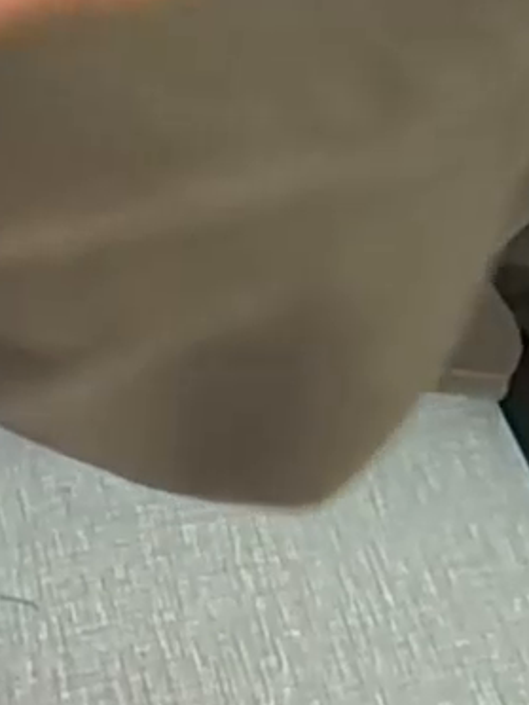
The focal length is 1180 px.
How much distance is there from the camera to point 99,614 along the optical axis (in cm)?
39.3

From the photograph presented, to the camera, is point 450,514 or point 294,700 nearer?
point 294,700

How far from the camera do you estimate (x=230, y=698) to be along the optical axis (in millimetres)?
384

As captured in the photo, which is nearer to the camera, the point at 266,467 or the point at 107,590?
the point at 266,467

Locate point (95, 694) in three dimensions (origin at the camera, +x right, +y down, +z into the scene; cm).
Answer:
(-5.4, 11.0, 37.7)

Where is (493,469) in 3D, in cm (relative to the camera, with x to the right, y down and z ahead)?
(8.5, 4.4, 45.1)

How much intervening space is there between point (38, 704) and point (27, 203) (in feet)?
0.748

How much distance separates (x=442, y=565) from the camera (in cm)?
42.5

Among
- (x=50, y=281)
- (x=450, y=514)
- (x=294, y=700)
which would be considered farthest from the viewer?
(x=450, y=514)

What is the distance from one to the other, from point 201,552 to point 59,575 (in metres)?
0.050

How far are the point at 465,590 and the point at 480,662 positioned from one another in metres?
0.027

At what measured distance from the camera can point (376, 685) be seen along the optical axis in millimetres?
394

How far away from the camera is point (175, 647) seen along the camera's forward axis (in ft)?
1.283

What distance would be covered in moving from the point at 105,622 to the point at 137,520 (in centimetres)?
4.0

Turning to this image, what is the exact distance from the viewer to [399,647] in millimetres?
404

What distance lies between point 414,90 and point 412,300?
0.045m

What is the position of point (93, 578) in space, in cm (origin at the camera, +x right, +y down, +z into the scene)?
(-5.8, 7.7, 40.0)

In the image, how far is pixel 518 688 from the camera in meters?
0.403

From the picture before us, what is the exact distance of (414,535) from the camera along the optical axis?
0.430 m

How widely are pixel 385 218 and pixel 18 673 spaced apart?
0.723 ft

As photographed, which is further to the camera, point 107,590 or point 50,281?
point 107,590

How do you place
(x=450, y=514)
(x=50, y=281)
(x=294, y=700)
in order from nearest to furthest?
1. (x=50, y=281)
2. (x=294, y=700)
3. (x=450, y=514)

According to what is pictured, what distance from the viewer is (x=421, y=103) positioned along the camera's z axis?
9.07 inches
